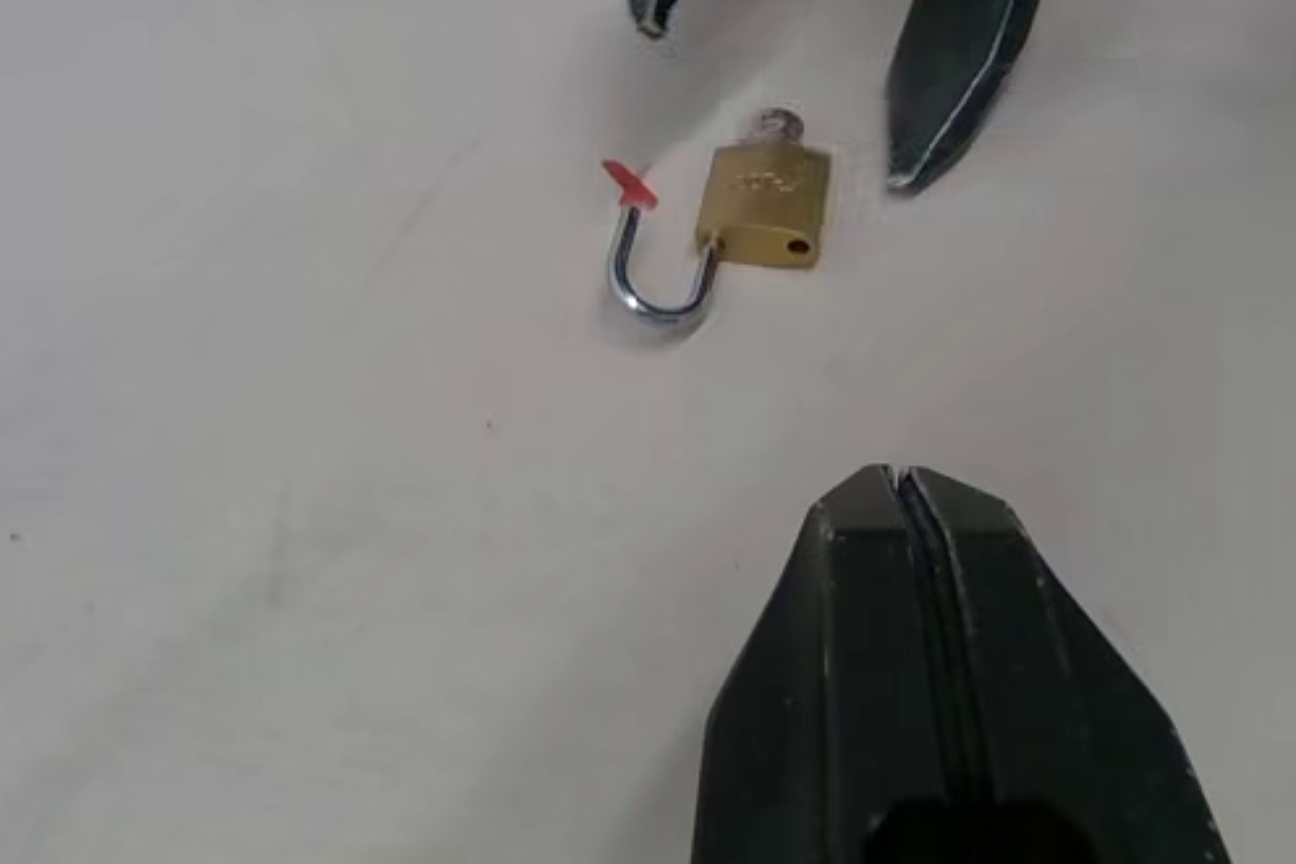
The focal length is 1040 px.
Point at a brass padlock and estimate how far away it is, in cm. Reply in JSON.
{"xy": [765, 187], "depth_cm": 19.0}
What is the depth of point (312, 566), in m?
0.153
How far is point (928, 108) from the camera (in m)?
0.201
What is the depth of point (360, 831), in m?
0.133
